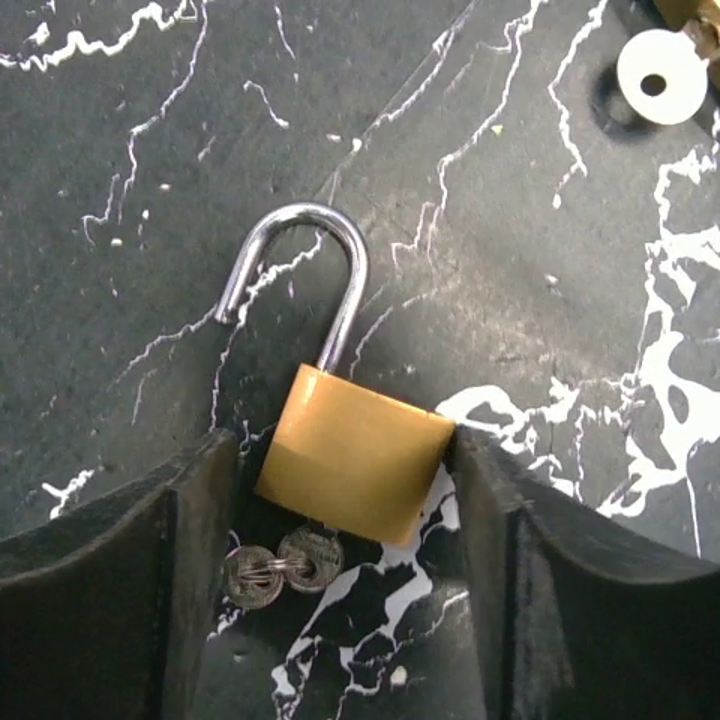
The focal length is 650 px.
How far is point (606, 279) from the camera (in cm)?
15.2
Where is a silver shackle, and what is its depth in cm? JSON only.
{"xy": [302, 213], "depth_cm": 14.8}
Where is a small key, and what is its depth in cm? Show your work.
Position in the image: (311, 548)
Edges: (287, 536), (332, 581)
Apparent span = √((332 - 287)² + (581 - 536)²) = 64 px
Actual span ≈ 1.6 cm
Distance from the camera = focal length · actual span / apparent span = 650 · 1.6 / 64 = 16.2 cm
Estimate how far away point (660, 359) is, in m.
0.153
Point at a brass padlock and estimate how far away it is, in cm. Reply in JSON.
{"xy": [359, 443], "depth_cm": 14.2}
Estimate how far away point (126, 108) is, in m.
0.146
